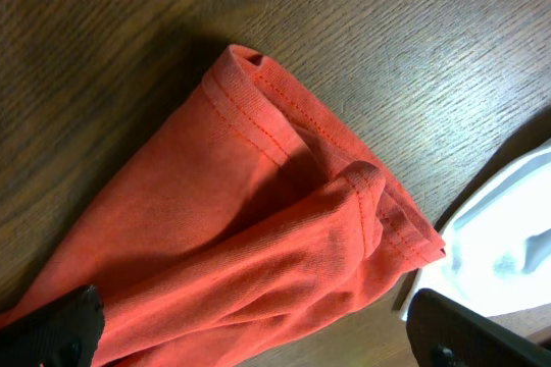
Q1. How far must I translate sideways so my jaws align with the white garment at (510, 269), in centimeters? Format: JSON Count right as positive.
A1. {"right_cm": 15.1}

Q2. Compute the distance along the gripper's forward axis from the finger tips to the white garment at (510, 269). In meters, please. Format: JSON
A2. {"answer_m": 0.085}

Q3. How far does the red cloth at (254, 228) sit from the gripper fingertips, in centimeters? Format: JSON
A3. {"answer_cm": 5.5}

